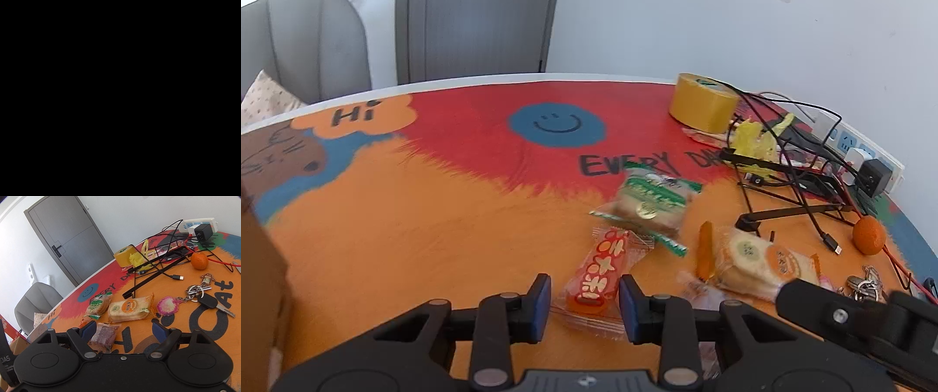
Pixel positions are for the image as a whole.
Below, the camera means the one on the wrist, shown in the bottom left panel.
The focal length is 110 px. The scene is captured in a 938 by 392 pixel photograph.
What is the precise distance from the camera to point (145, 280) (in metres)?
0.25

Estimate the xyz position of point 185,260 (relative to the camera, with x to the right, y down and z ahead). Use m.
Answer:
(0.161, -0.092, 0.253)

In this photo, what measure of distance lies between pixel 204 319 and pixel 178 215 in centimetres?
56.8

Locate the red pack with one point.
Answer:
(83,324)

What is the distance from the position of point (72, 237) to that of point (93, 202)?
690 mm

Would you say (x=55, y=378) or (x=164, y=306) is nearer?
(x=55, y=378)

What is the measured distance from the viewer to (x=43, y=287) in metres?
0.78

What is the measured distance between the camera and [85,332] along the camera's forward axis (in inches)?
4.16

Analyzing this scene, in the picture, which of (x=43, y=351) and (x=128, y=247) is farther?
(x=128, y=247)

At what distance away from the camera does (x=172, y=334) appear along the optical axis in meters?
0.08

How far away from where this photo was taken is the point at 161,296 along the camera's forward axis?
21.2 cm

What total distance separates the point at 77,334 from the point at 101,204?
53.62 inches

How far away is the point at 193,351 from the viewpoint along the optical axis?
0.05 meters

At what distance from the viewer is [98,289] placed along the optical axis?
1.185 feet

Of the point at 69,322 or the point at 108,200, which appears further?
the point at 108,200

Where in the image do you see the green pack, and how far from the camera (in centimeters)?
(99,305), 24.9 centimeters

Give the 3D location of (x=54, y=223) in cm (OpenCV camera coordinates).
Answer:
(-109.1, -112.8, 124.8)

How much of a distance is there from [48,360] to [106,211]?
135.2 cm

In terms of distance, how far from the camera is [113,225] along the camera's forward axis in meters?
1.13
